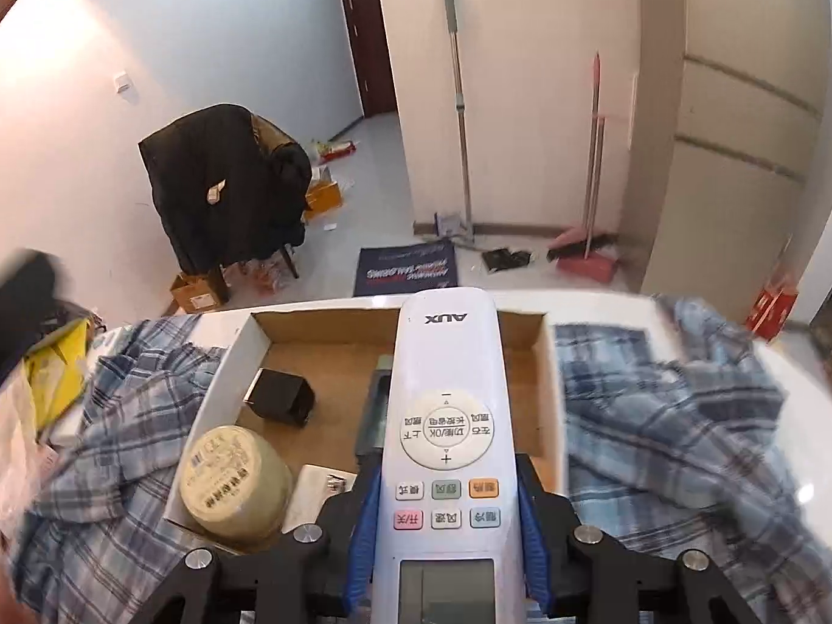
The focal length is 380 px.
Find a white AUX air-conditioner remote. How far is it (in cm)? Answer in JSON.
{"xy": [449, 582], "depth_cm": 8.5}
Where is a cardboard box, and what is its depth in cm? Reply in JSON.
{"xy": [199, 294], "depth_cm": 148.2}
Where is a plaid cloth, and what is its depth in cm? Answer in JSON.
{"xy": [675, 464], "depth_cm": 18.9}
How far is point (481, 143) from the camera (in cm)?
127.9
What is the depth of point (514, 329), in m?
0.261
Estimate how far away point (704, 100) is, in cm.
60.4
